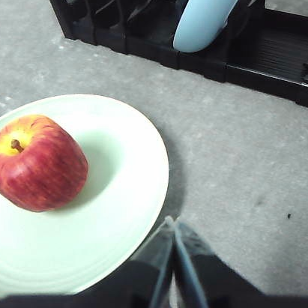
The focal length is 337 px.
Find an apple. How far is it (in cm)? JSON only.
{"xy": [36, 163], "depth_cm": 23.3}
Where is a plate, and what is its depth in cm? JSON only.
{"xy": [108, 210], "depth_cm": 28.0}
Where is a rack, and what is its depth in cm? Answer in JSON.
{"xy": [266, 57], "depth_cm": 36.4}
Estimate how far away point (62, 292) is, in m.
0.236
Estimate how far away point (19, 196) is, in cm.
23.9
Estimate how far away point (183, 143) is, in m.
0.318
